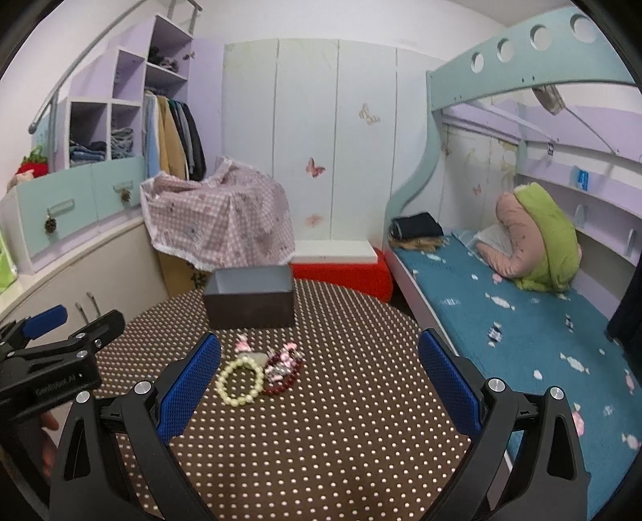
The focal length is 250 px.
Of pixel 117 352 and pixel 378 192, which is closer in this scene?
pixel 117 352

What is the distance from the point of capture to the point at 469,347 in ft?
2.27

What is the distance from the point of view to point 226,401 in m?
0.25

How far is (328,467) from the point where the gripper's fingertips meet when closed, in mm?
168

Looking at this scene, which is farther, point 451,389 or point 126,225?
point 126,225

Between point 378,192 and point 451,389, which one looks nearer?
point 451,389

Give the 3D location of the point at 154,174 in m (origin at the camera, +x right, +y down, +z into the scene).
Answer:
(-0.806, -0.463, 0.987)

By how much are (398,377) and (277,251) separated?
1191 millimetres

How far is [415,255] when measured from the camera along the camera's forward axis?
139.2cm

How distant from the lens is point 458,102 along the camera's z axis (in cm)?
96.5

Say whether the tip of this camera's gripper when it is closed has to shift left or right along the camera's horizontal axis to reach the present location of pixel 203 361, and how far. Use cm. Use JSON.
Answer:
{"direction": "left", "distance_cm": 4.9}

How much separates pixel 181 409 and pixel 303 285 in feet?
1.47

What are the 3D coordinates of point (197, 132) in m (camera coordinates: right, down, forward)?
(-0.762, -0.866, 1.294)

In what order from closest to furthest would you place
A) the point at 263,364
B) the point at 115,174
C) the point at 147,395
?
the point at 147,395, the point at 263,364, the point at 115,174

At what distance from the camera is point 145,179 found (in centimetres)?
97.9

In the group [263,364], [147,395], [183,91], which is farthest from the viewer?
[183,91]

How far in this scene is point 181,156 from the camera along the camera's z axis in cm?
113.8

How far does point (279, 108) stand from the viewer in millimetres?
1375

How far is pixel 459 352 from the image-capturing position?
0.70 meters

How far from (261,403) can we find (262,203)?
115.9 cm

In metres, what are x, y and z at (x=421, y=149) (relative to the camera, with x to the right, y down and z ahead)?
(0.722, -0.810, 1.466)

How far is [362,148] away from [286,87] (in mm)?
660

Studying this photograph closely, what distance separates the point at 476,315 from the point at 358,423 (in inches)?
34.20

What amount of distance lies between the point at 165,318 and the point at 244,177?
1138mm

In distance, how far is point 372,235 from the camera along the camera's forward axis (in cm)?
174.7

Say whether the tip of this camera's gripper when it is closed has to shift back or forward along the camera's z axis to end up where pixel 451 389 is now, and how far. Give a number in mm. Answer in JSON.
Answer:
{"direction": "back", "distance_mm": 54}

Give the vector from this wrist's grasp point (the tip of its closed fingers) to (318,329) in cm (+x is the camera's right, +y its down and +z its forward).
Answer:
(0.2, 6.3, 25.9)
